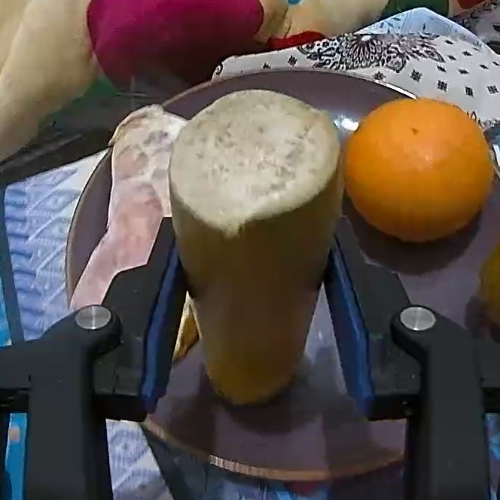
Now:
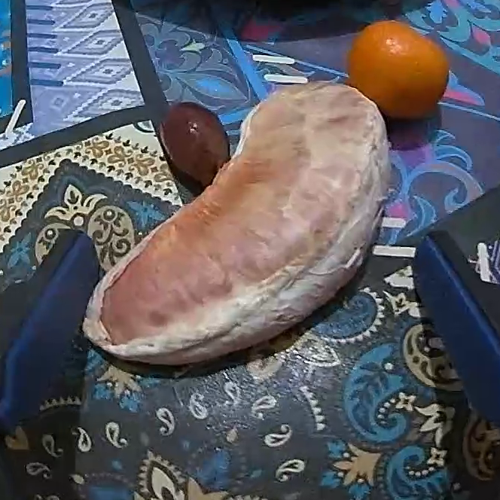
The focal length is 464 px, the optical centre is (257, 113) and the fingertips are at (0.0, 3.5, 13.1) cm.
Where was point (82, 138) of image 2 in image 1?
out of view
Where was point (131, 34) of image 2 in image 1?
[176, 484]
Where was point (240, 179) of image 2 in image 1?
out of view
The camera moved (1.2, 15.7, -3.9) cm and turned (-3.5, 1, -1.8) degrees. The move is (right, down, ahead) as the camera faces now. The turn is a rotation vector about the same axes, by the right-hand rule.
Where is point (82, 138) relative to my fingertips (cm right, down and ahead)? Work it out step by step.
Same point in image 1: out of view, so can't triangulate
Estimated depth ≈ 14.1 cm
Right of the camera ≈ -5.6 cm
Down from the camera ≈ 0.8 cm
Offset = (right, down, depth) − fingertips = (-5.6, 0.8, 14.1) − (0.0, 3.5, 13.1) = (-5.6, -2.7, 1.0) cm
Would the fingertips close on that exact spot? no
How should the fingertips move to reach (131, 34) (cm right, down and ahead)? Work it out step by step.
Same point in image 1: (176, 484)
Lens distortion: too large to triangulate
Estimated depth ≈ 17.4 cm
Right of the camera ≈ -4.9 cm
Down from the camera ≈ -3.1 cm
Offset = (right, down, depth) − fingertips = (-4.9, -3.1, 17.4) − (0.0, 3.5, 13.1) = (-4.9, -6.6, 4.3) cm
Would the fingertips close on that exact spot? no
